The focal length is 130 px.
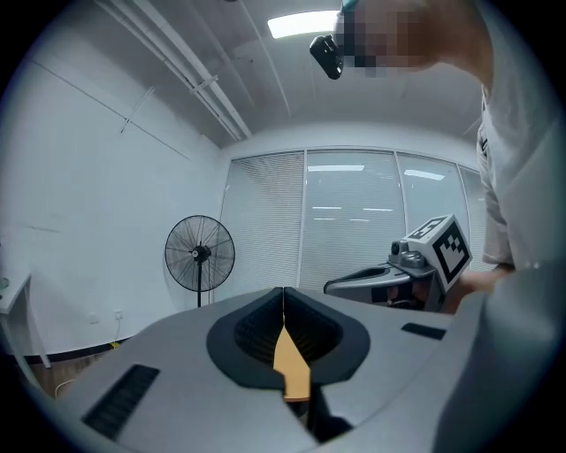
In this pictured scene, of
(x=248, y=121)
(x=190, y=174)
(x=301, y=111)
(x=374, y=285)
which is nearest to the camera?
(x=374, y=285)

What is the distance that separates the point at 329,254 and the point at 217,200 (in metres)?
1.653

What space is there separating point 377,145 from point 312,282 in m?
1.858

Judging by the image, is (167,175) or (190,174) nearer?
(167,175)

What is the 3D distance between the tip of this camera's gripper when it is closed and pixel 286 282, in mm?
1443

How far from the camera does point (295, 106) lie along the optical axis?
172.7cm

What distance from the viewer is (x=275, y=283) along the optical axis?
146.1 cm

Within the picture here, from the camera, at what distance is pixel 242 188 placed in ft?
5.744

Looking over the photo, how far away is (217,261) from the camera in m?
1.397

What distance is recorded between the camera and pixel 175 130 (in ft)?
3.855

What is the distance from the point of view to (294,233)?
58.48 inches

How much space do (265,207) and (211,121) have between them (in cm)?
175.6

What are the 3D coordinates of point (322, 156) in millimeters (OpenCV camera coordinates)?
(490, -875, 1517)

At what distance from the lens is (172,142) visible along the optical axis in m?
1.176

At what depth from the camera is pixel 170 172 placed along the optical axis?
4.090 feet

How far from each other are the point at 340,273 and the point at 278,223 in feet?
2.909

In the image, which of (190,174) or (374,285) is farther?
(190,174)

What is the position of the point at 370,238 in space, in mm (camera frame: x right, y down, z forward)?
(929, 126, 1264)

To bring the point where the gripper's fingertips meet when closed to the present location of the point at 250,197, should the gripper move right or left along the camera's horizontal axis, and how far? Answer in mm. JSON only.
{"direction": "left", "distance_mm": 426}

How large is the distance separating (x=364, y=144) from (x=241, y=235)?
6.424 feet

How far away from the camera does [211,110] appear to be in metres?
1.270

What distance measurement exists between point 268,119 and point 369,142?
1564 mm

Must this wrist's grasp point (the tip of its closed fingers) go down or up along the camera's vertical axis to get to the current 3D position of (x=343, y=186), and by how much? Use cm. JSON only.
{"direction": "up", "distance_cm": 51.0}

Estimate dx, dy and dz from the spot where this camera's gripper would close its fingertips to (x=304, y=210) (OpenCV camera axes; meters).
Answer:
(0.237, -0.238, 1.377)

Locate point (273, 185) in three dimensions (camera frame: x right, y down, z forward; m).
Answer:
(-0.115, -0.516, 1.631)

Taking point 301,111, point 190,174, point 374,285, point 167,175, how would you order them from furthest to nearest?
point 301,111 > point 190,174 > point 167,175 > point 374,285

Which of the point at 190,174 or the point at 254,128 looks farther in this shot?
the point at 254,128
